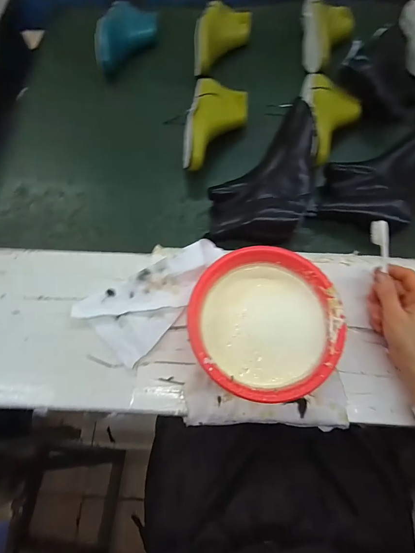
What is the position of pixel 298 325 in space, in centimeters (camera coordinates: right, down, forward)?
(11.9, 6.5, 40.8)

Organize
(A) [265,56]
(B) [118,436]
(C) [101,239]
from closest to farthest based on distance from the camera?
(C) [101,239] < (A) [265,56] < (B) [118,436]

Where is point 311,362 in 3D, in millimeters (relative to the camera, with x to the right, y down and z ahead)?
(131, 108, 389)

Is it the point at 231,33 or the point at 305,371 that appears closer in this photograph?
the point at 305,371

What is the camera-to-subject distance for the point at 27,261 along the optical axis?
1.648 ft

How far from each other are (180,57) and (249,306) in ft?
2.114

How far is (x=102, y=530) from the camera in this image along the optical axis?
0.987 m

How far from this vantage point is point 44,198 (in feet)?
1.950

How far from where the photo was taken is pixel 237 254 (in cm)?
42.0

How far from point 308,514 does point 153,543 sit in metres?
0.207

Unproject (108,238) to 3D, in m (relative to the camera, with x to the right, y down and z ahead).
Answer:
(-0.181, -0.070, 0.575)

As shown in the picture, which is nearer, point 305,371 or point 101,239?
point 305,371

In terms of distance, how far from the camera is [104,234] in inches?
22.87

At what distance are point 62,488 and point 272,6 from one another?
60.42 inches

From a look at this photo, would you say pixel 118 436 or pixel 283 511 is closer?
pixel 283 511

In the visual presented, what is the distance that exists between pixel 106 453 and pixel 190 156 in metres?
1.013

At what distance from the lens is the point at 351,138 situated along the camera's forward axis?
629mm

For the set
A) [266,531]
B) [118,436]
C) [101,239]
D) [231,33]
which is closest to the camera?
[266,531]

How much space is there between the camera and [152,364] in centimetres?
44.4

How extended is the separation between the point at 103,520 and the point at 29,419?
1.394 feet

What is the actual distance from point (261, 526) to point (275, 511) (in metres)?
0.026

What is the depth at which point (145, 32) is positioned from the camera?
2.344 feet

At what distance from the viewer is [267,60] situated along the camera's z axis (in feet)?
2.611
